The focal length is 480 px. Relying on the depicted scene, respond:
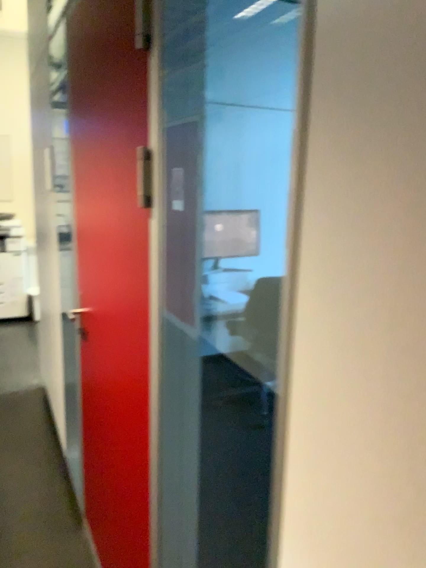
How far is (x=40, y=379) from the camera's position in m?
3.70

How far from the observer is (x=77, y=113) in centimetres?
165

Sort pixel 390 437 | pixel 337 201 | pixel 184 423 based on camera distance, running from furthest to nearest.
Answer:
1. pixel 184 423
2. pixel 337 201
3. pixel 390 437

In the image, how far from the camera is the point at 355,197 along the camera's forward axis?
17.3 inches

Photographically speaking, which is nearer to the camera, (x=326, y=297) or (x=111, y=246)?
(x=326, y=297)

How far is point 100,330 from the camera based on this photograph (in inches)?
65.7

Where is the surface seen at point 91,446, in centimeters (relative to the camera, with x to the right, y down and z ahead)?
(-51, 71, 203)

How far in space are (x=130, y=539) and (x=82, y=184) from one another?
3.97 ft

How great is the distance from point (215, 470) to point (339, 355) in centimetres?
73

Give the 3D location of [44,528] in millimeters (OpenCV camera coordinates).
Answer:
(-752, 1122, 2141)

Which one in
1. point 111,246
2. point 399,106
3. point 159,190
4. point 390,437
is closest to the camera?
point 399,106

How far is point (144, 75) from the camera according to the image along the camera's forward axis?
3.45 ft

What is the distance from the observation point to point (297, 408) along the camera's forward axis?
55 centimetres

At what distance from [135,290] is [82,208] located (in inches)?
28.3

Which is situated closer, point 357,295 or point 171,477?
point 357,295

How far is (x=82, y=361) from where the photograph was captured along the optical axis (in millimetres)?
2033

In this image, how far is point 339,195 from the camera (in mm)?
452

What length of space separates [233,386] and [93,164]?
85 cm

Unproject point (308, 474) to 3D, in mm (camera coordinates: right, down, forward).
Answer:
(105, 214, 519)

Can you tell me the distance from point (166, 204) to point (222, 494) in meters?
0.68

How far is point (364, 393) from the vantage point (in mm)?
440

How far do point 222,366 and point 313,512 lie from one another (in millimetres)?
533

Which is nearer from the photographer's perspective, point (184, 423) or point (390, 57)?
point (390, 57)
